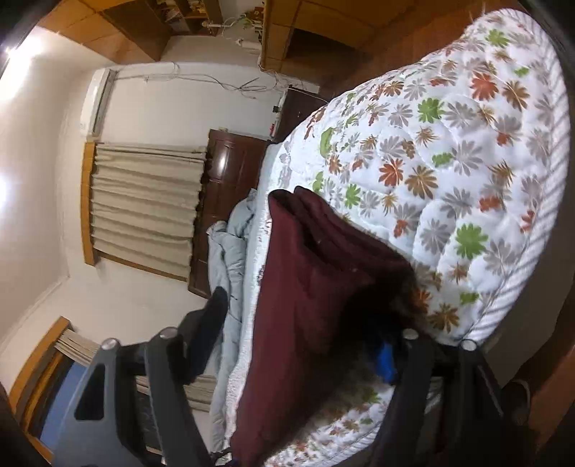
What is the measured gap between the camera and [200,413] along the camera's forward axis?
55.65 inches

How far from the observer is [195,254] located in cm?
221.6

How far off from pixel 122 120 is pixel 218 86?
114.8 centimetres

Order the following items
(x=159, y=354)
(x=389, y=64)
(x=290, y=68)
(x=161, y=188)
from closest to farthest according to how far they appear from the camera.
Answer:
(x=159, y=354)
(x=389, y=64)
(x=290, y=68)
(x=161, y=188)

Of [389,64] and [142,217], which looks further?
[142,217]

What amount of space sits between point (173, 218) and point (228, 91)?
137.0 centimetres

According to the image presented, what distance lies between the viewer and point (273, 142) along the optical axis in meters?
1.68

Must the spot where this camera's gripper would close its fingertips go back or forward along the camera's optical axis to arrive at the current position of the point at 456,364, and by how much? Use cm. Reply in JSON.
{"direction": "back", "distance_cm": 7.6}

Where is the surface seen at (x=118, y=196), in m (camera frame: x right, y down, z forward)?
(-1.833, -0.429, 1.827)

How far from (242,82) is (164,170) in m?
1.14

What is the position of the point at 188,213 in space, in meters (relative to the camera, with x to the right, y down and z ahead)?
(-0.984, -0.223, 2.017)

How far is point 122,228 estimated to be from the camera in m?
1.95

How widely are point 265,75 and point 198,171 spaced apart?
1131mm

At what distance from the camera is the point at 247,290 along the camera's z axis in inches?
47.40

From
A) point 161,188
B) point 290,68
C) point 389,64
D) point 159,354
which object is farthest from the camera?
point 161,188

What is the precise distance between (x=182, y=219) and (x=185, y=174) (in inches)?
17.79

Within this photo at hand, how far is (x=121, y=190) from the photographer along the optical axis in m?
1.82

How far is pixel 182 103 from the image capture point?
169.8 centimetres

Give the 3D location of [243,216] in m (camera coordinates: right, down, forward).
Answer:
(-0.334, -0.151, 1.639)

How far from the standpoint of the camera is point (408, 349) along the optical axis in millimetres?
65

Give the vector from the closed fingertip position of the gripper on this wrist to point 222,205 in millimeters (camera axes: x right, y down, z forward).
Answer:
(-618, -332, 1888)

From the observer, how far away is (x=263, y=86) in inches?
68.17

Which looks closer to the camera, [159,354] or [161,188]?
[159,354]

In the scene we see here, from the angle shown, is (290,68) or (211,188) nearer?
(290,68)

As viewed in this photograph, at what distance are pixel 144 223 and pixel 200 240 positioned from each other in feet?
2.19

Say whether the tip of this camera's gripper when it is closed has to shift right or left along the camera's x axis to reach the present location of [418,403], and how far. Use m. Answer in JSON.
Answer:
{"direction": "right", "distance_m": 0.037}

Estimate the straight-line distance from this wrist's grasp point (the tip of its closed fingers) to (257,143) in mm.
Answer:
1895
